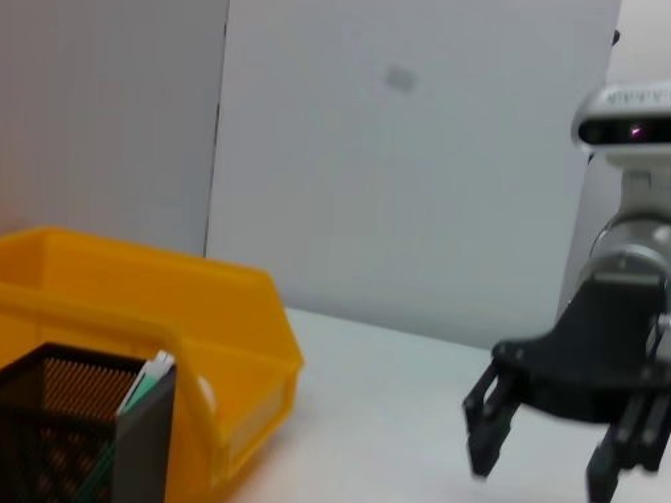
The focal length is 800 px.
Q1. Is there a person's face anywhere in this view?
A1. No, there isn't.

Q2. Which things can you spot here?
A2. I can see a yellow-orange plastic bin, a black mesh holder with a pale green and white item in it, a robot arm with a dark gripper, a white surface and pale panels.

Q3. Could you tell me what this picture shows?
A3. A robot arm with a black gripper reaches over a white surface, across from an open plastic bin and a mesh container, with plain pale panels behind.

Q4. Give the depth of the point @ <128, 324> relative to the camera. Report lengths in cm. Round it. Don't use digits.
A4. forty-five centimetres

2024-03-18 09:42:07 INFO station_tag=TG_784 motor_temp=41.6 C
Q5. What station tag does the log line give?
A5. The station tag is TG_784.

